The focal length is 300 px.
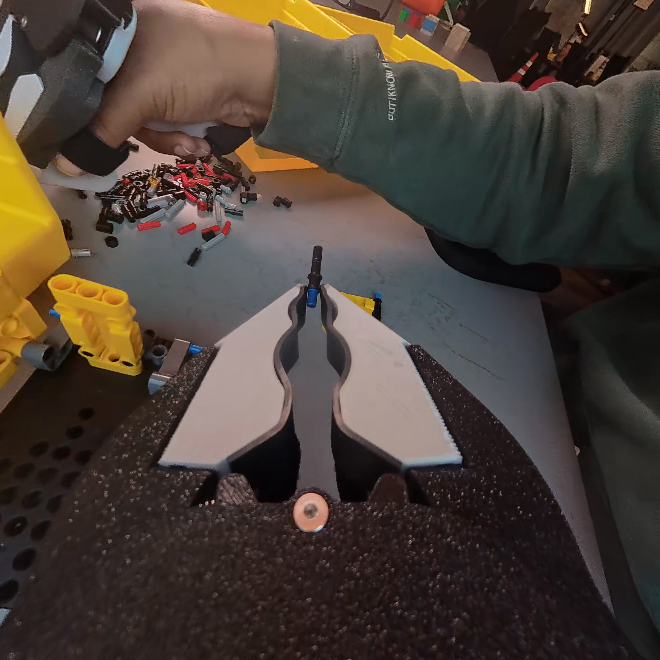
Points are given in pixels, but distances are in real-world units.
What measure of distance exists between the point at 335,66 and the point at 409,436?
0.223 meters

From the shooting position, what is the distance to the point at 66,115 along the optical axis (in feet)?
0.454

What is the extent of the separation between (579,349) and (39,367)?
42.9cm

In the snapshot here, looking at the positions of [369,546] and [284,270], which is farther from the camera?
[284,270]

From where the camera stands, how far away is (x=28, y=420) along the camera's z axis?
0.120 metres

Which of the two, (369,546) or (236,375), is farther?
(236,375)

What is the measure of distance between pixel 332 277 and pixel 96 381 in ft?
0.605

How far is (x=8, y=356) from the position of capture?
11.5 centimetres

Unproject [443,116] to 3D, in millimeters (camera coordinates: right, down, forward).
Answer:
(80, -152, 213)

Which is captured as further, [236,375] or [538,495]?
[236,375]

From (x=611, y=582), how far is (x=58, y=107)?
0.407 meters

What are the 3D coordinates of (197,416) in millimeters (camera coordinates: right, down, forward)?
(-32, 21, 73)

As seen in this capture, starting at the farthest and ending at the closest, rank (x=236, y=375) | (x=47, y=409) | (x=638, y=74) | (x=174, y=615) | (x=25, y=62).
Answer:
(x=638, y=74)
(x=25, y=62)
(x=47, y=409)
(x=236, y=375)
(x=174, y=615)

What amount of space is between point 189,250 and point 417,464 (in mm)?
224

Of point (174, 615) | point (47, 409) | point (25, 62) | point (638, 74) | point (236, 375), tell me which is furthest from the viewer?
point (638, 74)

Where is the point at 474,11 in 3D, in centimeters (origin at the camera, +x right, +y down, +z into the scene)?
(140.6, -313.2, 291.7)

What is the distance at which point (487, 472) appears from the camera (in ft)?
0.212

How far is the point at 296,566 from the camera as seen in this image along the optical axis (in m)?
0.047

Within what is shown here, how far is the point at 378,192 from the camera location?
255 mm

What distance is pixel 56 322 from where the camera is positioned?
0.165 m

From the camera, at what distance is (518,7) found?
2985 millimetres

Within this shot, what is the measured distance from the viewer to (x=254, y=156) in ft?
0.975

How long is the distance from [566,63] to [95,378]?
569.7 centimetres
